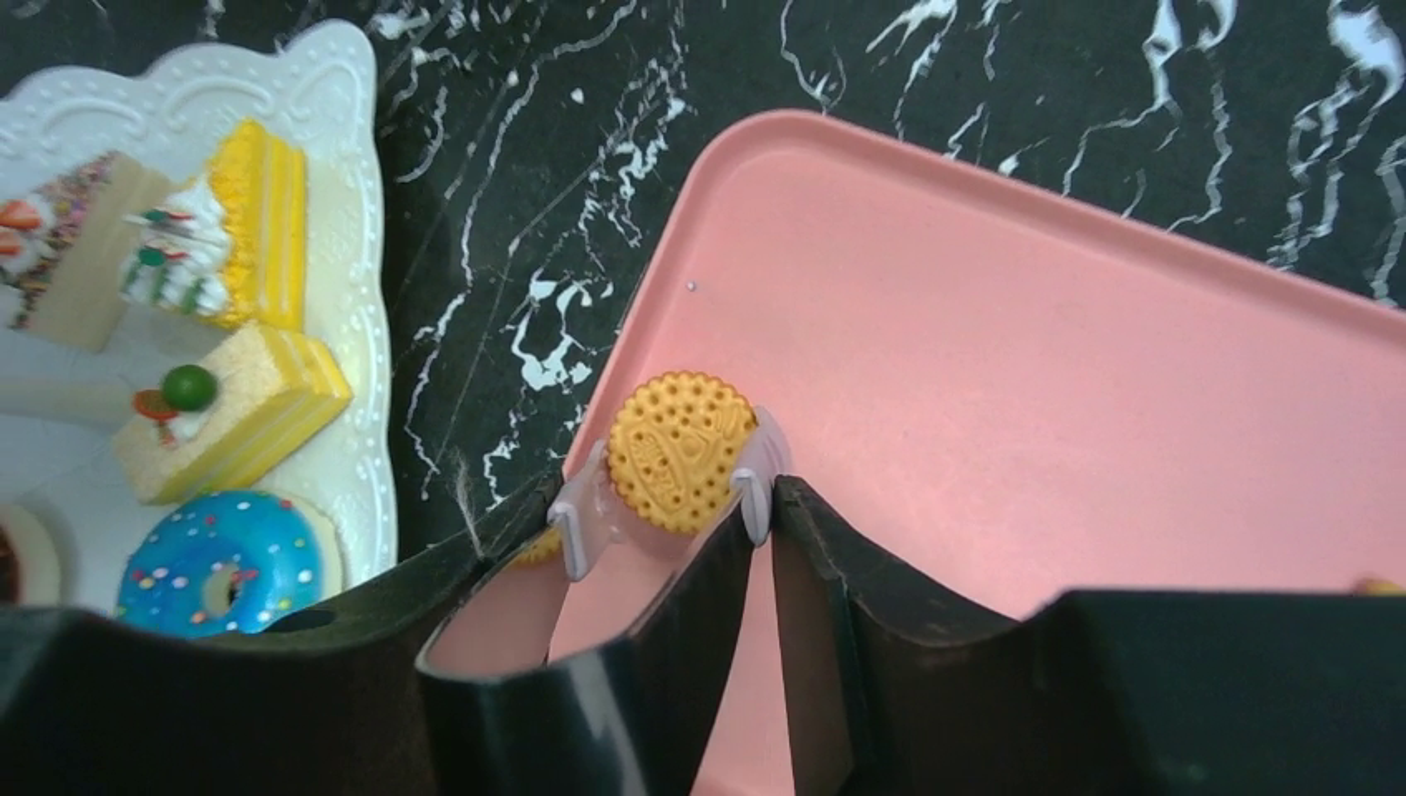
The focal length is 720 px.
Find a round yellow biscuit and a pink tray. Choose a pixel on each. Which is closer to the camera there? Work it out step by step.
Round yellow biscuit: at (685, 422), depth ≈ 17.5 cm
Pink tray: at (1081, 405), depth ≈ 22.9 cm
Depths: 17.5 < 22.9
Answer: round yellow biscuit
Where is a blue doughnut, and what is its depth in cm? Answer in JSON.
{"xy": [236, 539], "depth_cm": 22.5}
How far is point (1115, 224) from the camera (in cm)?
22.7
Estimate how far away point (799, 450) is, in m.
0.237
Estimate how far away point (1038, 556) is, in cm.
22.5
